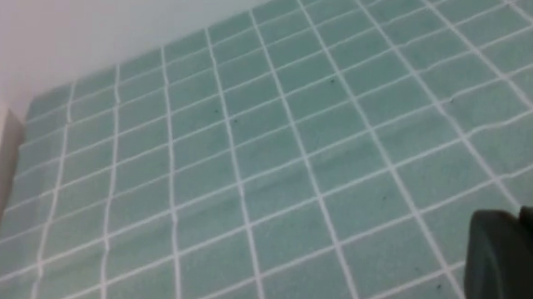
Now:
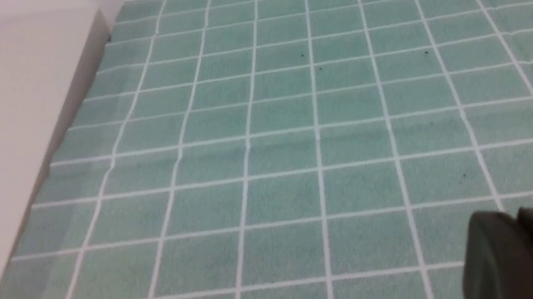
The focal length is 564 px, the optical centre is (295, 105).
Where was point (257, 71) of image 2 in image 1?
[174, 139]
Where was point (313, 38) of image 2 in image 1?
[224, 91]
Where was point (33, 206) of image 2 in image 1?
out of view
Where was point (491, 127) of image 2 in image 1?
[402, 143]
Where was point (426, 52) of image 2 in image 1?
[332, 81]
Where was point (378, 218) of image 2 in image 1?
[310, 264]
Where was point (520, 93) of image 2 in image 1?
[422, 102]
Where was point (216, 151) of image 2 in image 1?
[143, 233]
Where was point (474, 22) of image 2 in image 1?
[371, 40]
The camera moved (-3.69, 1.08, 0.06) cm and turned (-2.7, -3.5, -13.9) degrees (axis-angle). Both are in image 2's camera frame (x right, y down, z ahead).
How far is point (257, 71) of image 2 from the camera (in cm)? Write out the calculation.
Match in image 1: (174, 139)
Lens distortion: small
Without the rotation = (174, 139) rotated by (2.7, 3.5, 13.9) degrees = (208, 87)
Parallax in x = 208 - 257 = -49 px
Pixels from centre = 208 - 295 = -87 px
Depth = (focal length × move right - pixels from centre × move ahead) / parallax = (564 × (-3.69) - (-87) × 0.06) / (-49) = (-2081.16 - (-5.22)) / (-49) = -2075.94 / (-49) = 42.4 cm
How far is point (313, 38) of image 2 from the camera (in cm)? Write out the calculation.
Match in image 1: (224, 91)
Lens distortion: small
Without the rotation = (224, 91) rotated by (2.7, 3.5, 13.9) degrees = (267, 52)
Parallax in x = 267 - 313 = -46 px
Pixels from centre = 267 - 295 = -28 px
Depth = (focal length × move right - pixels from centre × move ahead) / parallax = (564 × (-3.69) - (-28) × 0.06) / (-46) = (-2081.16 - (-1.68)) / (-46) = -2079.48 / (-46) = 45.2 cm
